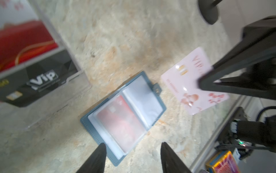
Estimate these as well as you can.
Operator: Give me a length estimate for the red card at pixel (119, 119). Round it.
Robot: 9 cm.
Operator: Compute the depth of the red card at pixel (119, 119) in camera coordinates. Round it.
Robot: 18 cm.
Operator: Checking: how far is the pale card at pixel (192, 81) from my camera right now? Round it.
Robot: 13 cm.
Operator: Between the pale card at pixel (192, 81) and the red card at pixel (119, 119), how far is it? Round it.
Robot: 13 cm.
